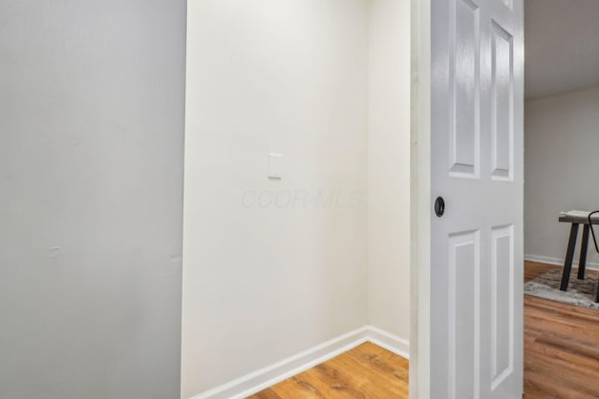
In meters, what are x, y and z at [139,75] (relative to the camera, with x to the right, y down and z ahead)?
(-0.25, -0.19, 0.46)

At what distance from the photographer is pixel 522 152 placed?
1244 millimetres

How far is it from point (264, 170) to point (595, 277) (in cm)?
439

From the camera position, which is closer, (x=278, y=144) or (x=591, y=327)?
(x=278, y=144)

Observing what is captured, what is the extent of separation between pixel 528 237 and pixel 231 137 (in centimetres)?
511

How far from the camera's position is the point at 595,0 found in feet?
7.13

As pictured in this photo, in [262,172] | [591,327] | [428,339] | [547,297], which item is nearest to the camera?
[428,339]

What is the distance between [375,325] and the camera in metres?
1.85

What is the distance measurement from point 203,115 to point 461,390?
4.46ft

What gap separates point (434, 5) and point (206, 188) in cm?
102

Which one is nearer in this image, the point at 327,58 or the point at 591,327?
the point at 327,58

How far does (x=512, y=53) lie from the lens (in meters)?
1.19

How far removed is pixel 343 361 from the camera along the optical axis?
165 cm

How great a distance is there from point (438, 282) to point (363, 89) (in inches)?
55.5

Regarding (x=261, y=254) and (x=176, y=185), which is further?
(x=261, y=254)

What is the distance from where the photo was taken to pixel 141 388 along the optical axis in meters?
0.45

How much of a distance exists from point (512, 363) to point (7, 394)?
1507mm

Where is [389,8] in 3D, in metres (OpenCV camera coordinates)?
(0.55, -1.16, 1.77)

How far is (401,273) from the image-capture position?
5.62 feet

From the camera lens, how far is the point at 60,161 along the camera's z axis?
1.30ft

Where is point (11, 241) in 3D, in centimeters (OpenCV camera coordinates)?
(-36, 5, 37)

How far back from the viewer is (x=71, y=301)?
1.32ft

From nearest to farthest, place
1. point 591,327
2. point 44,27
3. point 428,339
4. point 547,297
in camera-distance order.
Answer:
point 44,27 < point 428,339 < point 591,327 < point 547,297
